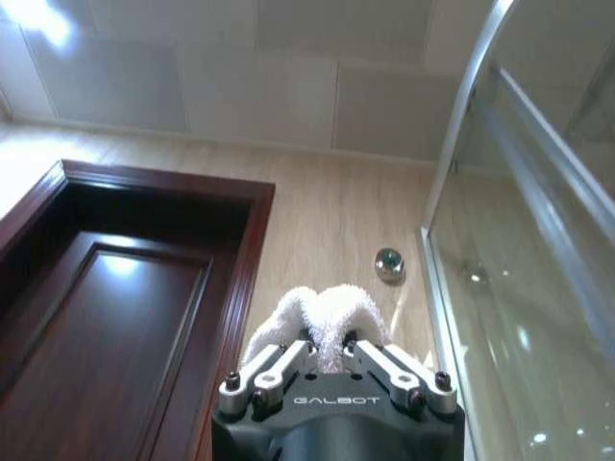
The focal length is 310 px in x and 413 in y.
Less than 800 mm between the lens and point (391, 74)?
no
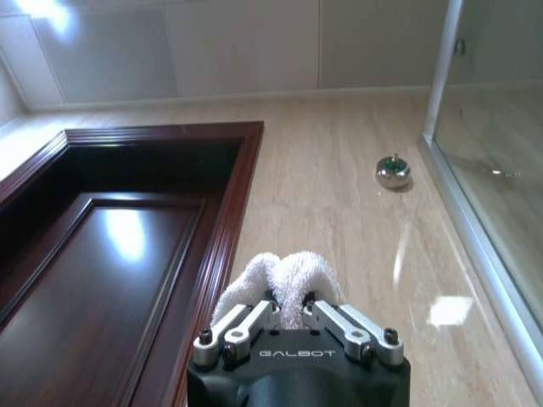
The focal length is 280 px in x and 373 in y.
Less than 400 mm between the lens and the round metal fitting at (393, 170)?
no
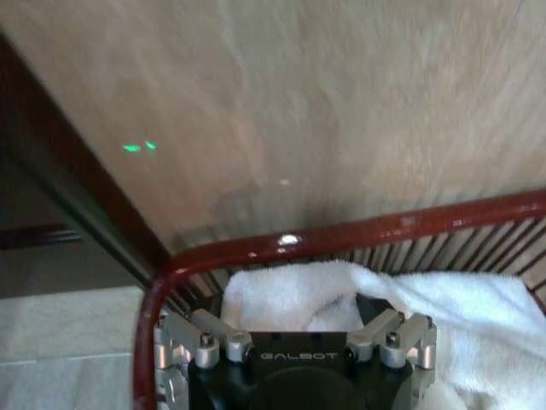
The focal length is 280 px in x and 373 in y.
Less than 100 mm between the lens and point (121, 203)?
no
